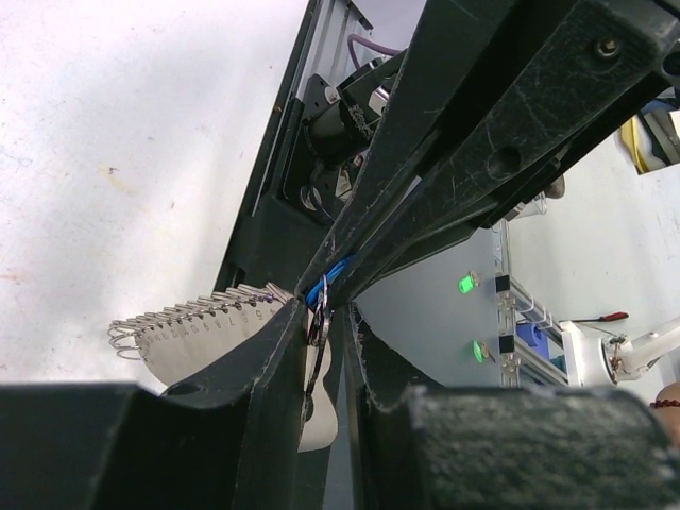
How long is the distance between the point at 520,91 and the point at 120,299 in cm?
27.9

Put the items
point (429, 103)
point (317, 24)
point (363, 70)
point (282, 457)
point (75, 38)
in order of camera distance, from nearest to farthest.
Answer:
point (282, 457), point (429, 103), point (75, 38), point (363, 70), point (317, 24)

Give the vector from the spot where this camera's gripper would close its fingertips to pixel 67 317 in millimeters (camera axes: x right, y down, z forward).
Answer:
(-167, 19, 114)

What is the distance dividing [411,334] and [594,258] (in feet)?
6.864

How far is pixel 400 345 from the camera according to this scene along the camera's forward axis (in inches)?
20.13

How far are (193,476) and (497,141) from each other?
0.354 ft

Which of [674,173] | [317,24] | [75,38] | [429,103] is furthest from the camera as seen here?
[674,173]

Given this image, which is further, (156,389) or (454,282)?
(454,282)

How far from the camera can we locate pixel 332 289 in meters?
0.142

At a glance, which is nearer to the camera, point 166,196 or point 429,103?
point 429,103

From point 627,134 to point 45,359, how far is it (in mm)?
2855

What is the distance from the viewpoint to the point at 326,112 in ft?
1.457

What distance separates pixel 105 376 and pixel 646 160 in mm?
2738

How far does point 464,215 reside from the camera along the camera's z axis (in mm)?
149

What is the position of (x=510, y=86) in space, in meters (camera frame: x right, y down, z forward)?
(0.045, -0.045, 0.109)

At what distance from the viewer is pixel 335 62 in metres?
0.572

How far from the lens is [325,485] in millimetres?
375

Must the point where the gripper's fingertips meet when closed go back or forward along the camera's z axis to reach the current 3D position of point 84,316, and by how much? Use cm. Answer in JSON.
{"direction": "forward", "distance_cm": 12.2}

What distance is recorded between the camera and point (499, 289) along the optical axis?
770 mm

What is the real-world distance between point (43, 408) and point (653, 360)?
104.0 centimetres

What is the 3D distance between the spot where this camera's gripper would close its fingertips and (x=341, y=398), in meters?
0.293

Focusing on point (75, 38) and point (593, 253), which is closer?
point (75, 38)

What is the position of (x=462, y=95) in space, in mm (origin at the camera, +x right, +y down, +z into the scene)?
(36, -47, 118)

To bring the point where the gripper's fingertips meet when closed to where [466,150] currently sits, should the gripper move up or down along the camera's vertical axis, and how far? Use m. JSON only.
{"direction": "up", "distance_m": 0.049}

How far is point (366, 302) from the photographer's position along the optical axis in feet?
1.588

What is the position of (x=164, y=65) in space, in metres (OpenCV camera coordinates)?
(-0.154, -0.173, 0.368)

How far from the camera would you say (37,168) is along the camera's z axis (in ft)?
0.896
